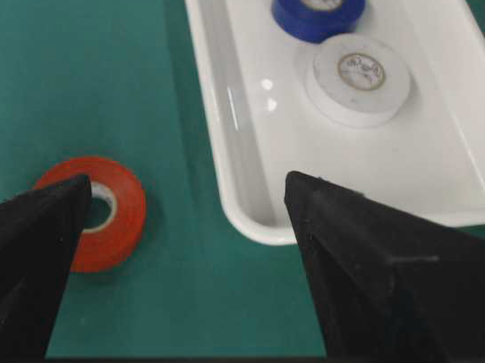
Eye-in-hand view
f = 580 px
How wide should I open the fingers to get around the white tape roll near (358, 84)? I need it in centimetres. 7.4 cm.
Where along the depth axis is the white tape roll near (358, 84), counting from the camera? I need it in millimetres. 435 mm.
